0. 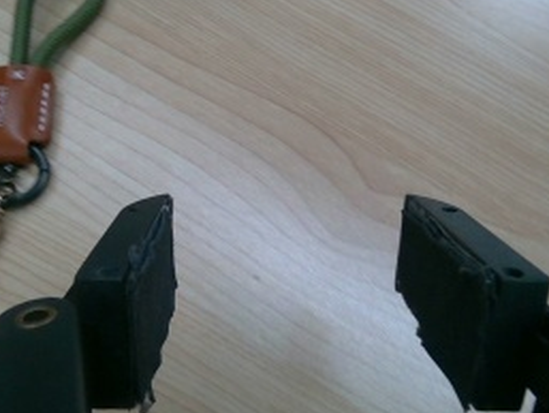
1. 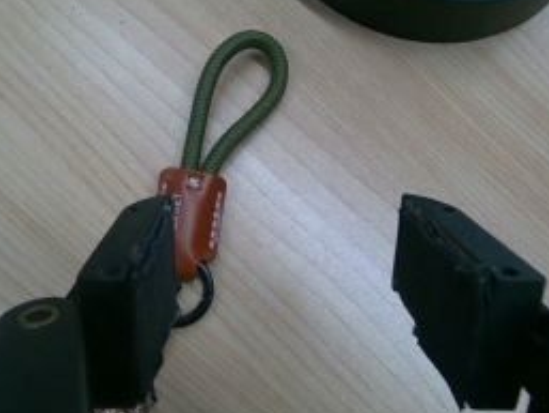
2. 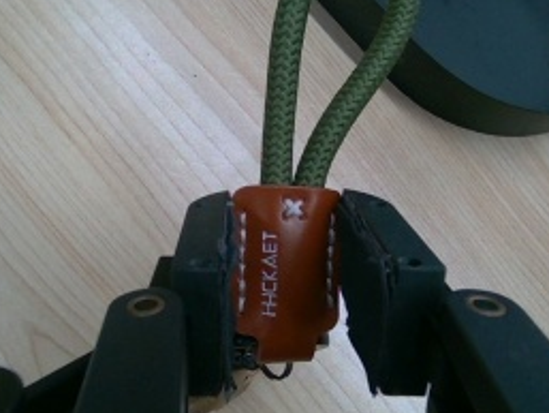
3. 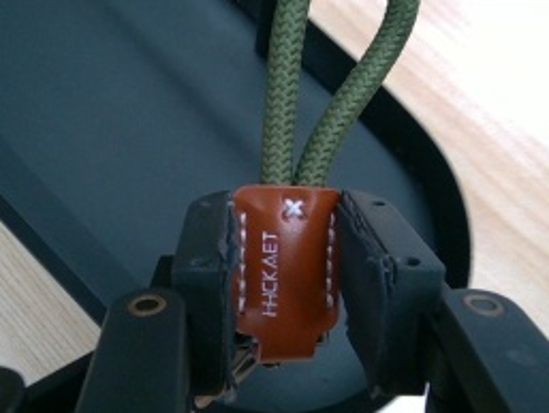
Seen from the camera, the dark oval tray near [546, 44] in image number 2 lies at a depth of 23 cm.
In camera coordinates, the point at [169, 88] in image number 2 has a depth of 20 cm.
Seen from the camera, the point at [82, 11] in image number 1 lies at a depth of 20 cm.
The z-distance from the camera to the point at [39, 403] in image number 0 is 5 cm.
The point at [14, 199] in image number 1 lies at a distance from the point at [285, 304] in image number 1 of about 11 cm.
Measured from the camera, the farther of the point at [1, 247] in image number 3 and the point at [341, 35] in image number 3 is the point at [341, 35] in image number 3.
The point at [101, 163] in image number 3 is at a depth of 21 cm.
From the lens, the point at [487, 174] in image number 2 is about 21 cm away.
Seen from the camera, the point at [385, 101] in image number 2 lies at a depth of 21 cm.
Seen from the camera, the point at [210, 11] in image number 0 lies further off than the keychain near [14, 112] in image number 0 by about 4 cm.
